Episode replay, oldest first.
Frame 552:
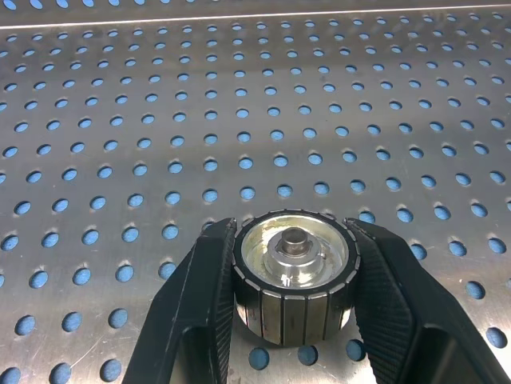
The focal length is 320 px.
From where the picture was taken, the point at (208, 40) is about 220 millimeters away.
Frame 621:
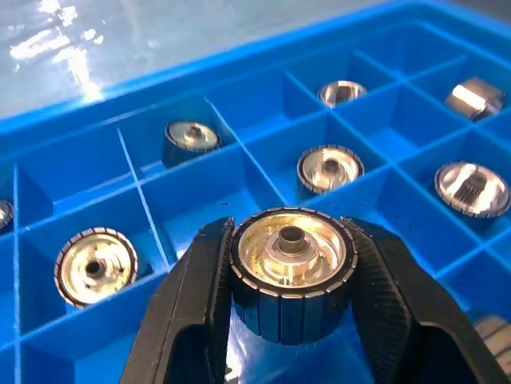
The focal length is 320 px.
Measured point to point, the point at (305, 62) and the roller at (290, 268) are 161 millimeters apart.
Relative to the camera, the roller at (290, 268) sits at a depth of 78 millimeters.
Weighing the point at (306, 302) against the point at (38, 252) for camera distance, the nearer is the point at (306, 302).
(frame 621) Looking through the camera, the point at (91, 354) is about 136 millimeters away.
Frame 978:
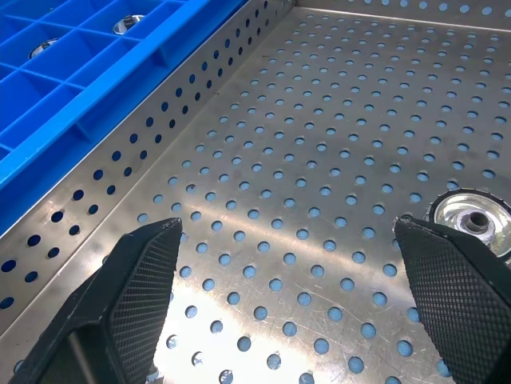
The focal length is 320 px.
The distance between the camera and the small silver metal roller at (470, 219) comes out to 189 millimeters.
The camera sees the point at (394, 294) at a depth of 185 millimeters.
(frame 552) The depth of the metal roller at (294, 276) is 79 millimeters.
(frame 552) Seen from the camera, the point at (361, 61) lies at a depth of 207 millimeters.
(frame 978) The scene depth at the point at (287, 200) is 236 millimeters.
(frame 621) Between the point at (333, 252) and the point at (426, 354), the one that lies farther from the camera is the point at (333, 252).
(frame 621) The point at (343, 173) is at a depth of 167 millimeters.
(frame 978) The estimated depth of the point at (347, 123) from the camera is 267 millimeters.
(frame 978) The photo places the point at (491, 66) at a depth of 277 millimeters.
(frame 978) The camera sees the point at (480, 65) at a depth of 280 millimeters.
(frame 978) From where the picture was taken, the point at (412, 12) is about 336 millimeters away.
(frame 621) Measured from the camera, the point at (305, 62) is 201 millimeters away.
